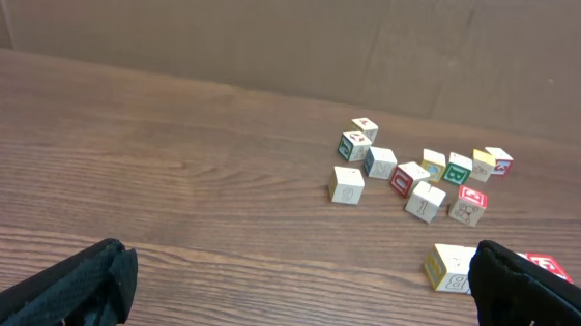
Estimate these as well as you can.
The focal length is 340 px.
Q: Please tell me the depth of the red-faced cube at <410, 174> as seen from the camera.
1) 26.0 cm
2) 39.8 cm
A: 2
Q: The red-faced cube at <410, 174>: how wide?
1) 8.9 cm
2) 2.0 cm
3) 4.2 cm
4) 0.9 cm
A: 3
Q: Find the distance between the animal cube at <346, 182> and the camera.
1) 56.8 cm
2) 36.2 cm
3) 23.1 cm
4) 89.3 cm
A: 2
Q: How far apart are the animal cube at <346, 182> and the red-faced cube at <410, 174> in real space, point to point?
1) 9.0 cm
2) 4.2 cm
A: 1
